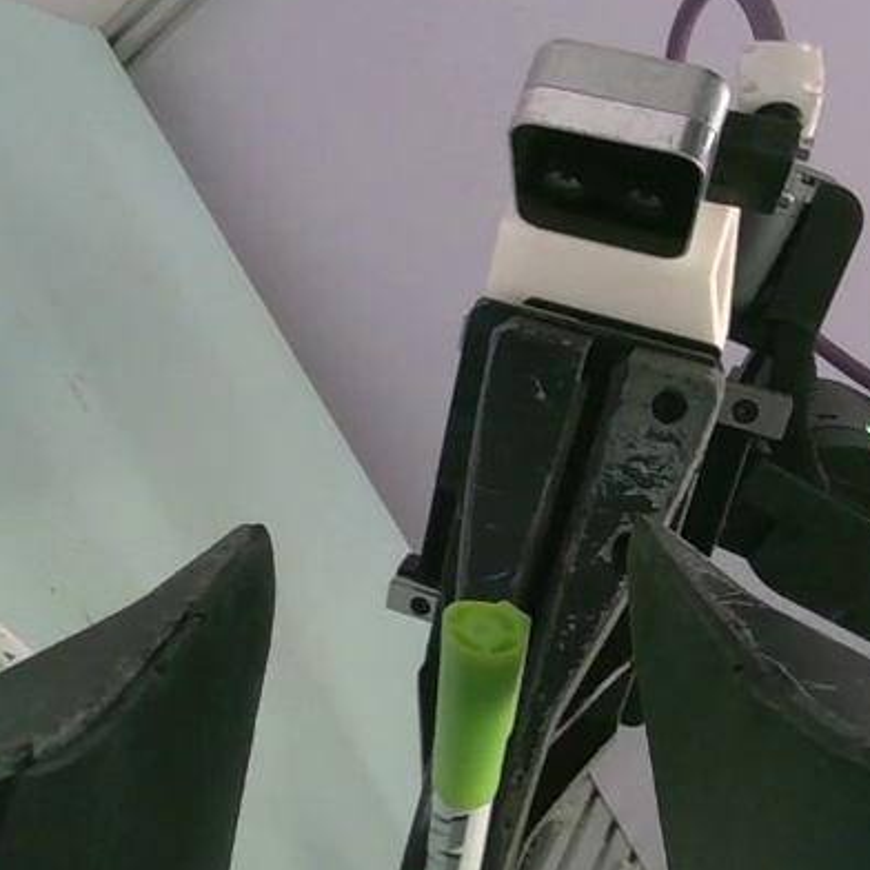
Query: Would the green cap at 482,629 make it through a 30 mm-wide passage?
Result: yes
